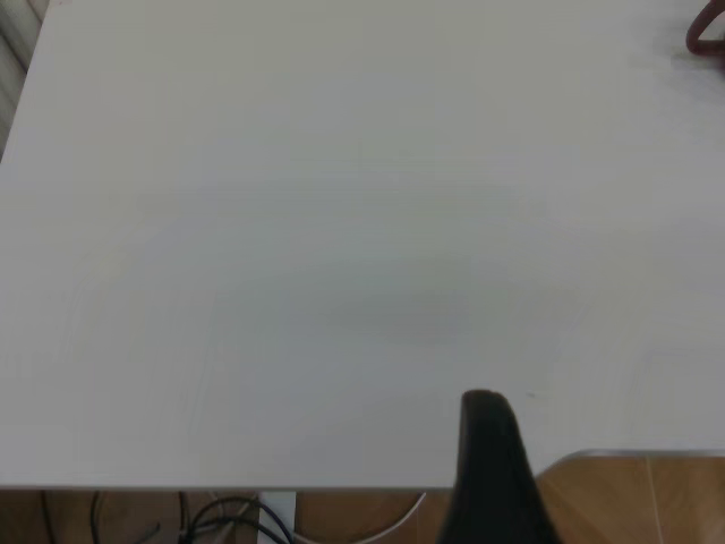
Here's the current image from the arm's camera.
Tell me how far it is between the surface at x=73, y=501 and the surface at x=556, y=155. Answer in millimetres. ~1292mm
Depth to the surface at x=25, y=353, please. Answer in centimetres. ~50.0cm
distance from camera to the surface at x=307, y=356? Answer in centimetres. ~48.7cm
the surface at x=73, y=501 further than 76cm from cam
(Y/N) Y
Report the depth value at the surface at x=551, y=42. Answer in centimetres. ~60.4cm
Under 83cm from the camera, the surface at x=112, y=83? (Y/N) Y
